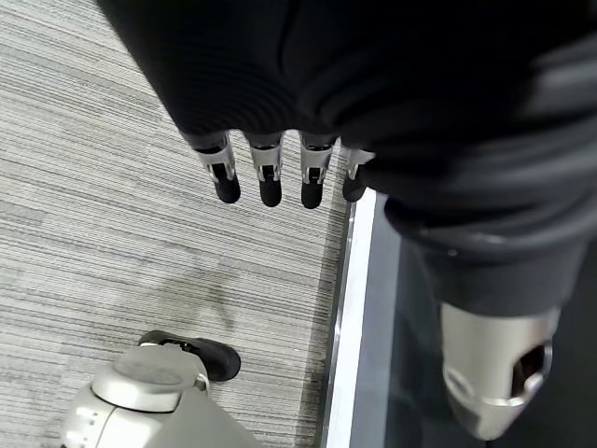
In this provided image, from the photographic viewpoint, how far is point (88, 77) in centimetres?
60.8

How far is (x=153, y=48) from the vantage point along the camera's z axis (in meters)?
0.060

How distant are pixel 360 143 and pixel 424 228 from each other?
0.026 m

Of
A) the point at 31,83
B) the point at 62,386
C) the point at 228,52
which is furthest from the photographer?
the point at 31,83

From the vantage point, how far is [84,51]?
0.617 metres

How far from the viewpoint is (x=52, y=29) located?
0.605 metres

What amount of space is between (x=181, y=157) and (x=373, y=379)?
58.8 cm

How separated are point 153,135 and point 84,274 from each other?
0.312 meters

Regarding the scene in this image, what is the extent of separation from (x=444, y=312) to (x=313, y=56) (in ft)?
0.204

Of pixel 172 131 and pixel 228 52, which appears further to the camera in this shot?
pixel 172 131

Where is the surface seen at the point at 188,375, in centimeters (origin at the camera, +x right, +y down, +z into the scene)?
(-10.7, 12.3, 26.9)

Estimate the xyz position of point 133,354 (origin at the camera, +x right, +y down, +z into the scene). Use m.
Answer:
(-0.165, 0.108, 0.281)

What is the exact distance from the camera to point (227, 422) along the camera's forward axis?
0.210m

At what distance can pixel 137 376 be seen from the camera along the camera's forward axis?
0.776 feet

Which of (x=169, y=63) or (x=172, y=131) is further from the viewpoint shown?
(x=172, y=131)

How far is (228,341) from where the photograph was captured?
0.586 metres

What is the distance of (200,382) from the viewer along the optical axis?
281mm

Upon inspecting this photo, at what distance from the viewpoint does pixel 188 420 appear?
20.1 cm

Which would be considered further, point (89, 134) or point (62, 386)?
point (89, 134)

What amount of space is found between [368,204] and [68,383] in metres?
0.617

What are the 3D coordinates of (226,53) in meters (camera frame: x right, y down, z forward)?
(-0.016, -0.039, 0.061)

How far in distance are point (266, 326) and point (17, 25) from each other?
2.664 ft

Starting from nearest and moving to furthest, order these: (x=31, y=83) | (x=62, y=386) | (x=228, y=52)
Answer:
(x=228, y=52) < (x=62, y=386) < (x=31, y=83)
